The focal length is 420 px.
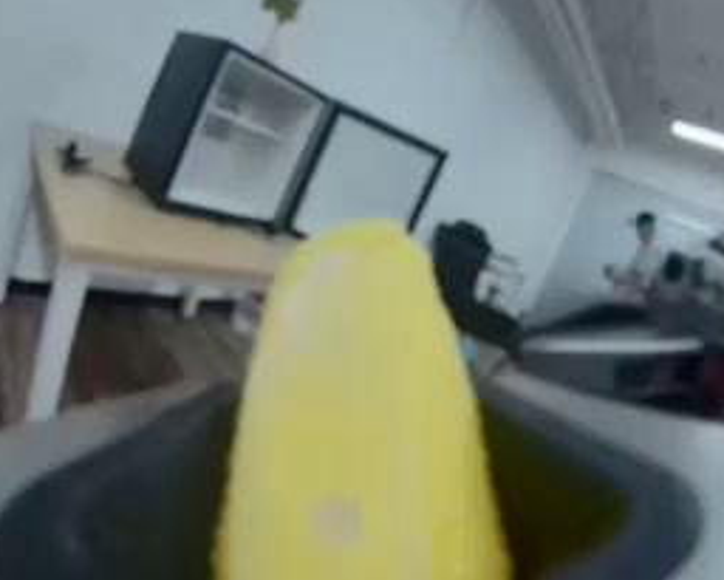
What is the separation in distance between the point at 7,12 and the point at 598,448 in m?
1.73

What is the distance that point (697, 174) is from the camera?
4.18 metres

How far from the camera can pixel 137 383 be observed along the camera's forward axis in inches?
59.18

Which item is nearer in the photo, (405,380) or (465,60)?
(405,380)

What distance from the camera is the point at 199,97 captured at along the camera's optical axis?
92.6cm

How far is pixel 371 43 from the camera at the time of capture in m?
2.11

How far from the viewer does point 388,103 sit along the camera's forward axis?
2.44 meters

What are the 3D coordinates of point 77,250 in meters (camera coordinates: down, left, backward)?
(-0.049, 0.507, -0.682)

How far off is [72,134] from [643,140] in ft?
19.09

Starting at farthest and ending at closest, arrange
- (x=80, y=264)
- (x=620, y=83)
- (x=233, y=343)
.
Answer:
(x=620, y=83) → (x=233, y=343) → (x=80, y=264)

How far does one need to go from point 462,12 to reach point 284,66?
1.57 metres

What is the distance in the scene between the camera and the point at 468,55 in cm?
278.5

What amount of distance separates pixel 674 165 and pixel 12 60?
601.1 centimetres

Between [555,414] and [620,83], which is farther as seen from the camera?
[620,83]

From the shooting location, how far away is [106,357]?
151.7 centimetres

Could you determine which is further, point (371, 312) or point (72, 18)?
point (72, 18)

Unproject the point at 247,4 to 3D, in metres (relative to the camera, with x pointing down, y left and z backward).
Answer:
(-1.207, 0.501, -1.514)

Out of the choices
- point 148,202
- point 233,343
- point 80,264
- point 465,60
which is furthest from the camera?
point 465,60

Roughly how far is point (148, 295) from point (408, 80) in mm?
1983

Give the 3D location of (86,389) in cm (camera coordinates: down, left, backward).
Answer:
(37.6, 92.1, -133.5)

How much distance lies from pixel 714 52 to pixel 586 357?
4928mm

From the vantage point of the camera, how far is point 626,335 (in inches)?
9.40

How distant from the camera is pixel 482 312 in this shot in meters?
1.77
